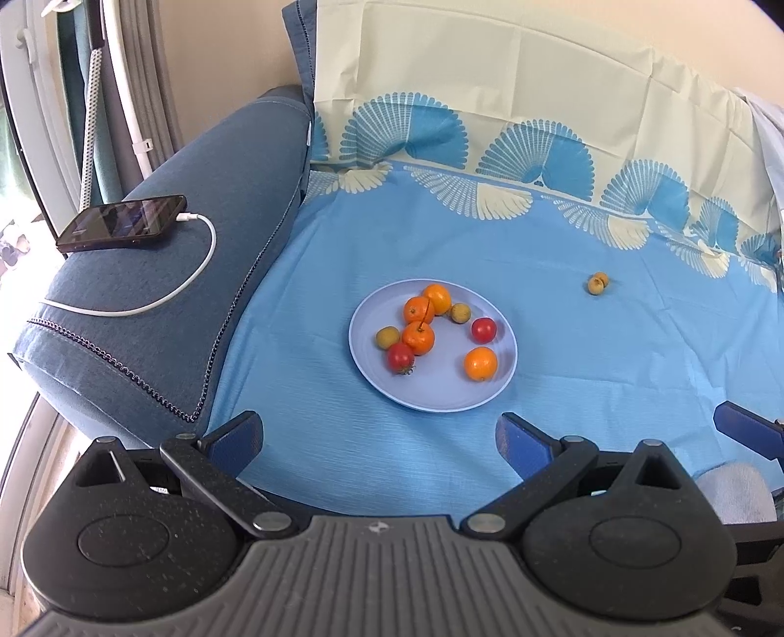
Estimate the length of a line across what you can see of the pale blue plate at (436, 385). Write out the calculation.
Real size ≈ 18.8 cm
Edges: (349, 345), (516, 345)
Apparent size = 516 - 349 = 167 px
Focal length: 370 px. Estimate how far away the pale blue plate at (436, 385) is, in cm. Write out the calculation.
Distance = focal length · real size / apparent size = 370 · 18.8 / 167 = 41.7 cm
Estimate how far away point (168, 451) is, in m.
0.081
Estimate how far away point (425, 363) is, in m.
0.396
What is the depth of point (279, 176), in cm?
50.2
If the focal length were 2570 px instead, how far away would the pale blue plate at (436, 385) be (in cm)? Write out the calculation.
Distance = focal length · real size / apparent size = 2570 · 18.8 / 167 = 289.3 cm
